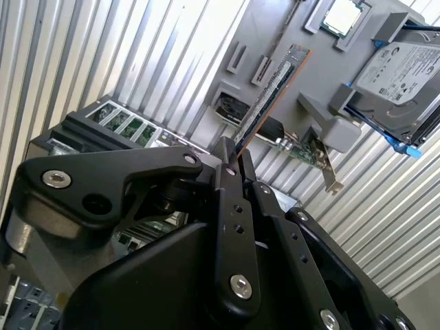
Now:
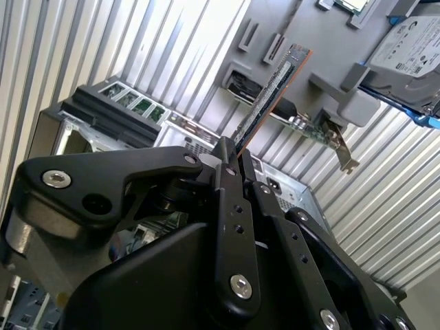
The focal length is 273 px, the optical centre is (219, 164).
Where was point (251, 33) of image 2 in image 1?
[240, 55]
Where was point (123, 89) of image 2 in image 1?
[115, 108]
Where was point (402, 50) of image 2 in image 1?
[385, 75]
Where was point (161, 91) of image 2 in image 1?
[153, 108]
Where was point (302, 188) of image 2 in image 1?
[293, 202]
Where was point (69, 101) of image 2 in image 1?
[59, 129]
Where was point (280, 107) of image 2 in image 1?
[266, 129]
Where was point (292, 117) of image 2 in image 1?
[279, 139]
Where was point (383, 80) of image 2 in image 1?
[367, 103]
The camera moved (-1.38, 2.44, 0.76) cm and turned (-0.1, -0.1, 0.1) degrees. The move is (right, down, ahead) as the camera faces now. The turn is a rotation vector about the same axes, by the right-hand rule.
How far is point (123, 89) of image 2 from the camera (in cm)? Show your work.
Match in image 1: (115, 108)
Lens distortion: small
Without the rotation = (115, 108) rotated by (0.1, 0.1, -0.1) degrees = (115, 108)
Disparity in y = 108 − 89 = 19 px
Pixels from centre = 108 − 164 = -56 px
Depth = (focal length × move down − pixels from centre × move ahead) / disparity = (273 × 2.44 − (-56) × 0.76) / 19 = (666.12 − (-42.56)) / 19 = 708.68 / 19 = 37.3 cm
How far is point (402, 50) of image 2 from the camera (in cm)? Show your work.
Match in image 1: (385, 75)
Lens distortion: small
Without the rotation = (385, 75) rotated by (0.1, 0.1, -0.1) degrees = (386, 74)
Disparity in y = 74 − 50 = 24 px
Pixels from centre = 74 − 164 = -90 px
Depth = (focal length × move down − pixels from centre × move ahead) / disparity = (273 × 2.44 − (-90) × 0.76) / 24 = (666.12 − (-68.4)) / 24 = 734.52 / 24 = 30.6 cm
